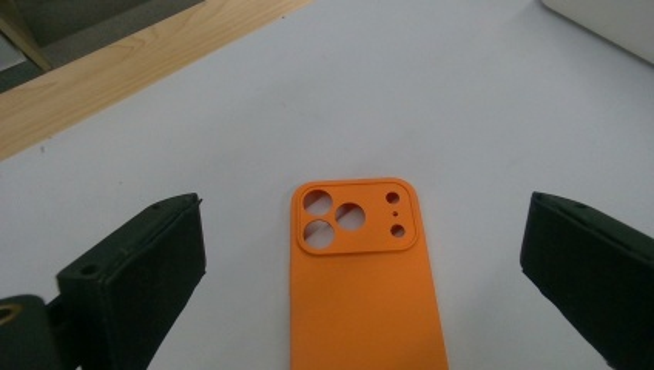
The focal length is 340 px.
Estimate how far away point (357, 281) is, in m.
0.18
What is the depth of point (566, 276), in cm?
6.8
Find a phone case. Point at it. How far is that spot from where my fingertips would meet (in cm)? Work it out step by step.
Where the fingertips would meet: at (355, 207), depth ≈ 11.4 cm
Phone case: at (363, 301), depth ≈ 17.1 cm
Forward = object depth − fingertip depth = 17.1 − 11.4 = 5.7 cm
Right of the fingertips ≈ 0.9 cm
Down from the fingertips ≈ 5.2 cm
Straight-line distance = √(forward² + right² + down²) = √(5.7² + 0.9² + 5.2²) = 7.8 cm
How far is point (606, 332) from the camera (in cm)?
6.1
